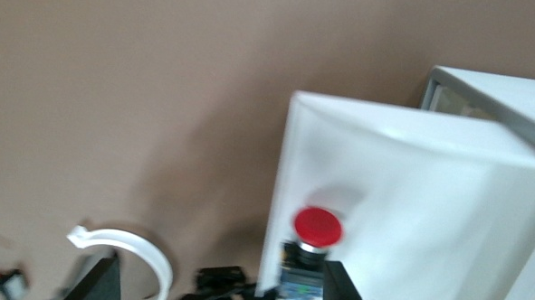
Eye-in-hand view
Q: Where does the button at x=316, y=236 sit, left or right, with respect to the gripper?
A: right
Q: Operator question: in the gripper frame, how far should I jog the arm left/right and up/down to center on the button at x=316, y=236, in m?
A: right: 0.063 / down: 0.022
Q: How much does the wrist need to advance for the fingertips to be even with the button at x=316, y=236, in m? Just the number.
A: 0.095
